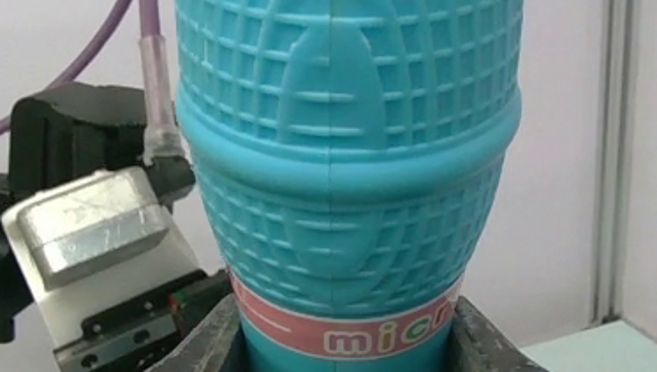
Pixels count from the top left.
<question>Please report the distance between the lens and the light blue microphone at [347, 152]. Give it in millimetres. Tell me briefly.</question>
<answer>It's 83mm away.</answer>
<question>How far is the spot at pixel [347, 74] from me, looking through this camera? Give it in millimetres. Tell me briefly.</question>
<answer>Depth: 80mm.</answer>
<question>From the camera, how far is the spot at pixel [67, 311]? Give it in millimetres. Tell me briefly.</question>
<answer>Looks like 265mm.</answer>
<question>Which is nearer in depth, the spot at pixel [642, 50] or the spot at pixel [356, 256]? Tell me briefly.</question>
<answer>I'd say the spot at pixel [356, 256].</answer>
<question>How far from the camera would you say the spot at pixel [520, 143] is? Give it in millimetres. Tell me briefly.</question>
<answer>923mm or so.</answer>
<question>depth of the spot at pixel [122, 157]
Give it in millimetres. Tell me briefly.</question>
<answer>318mm, roughly.</answer>
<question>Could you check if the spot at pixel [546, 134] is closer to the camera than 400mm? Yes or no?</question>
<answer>No.</answer>
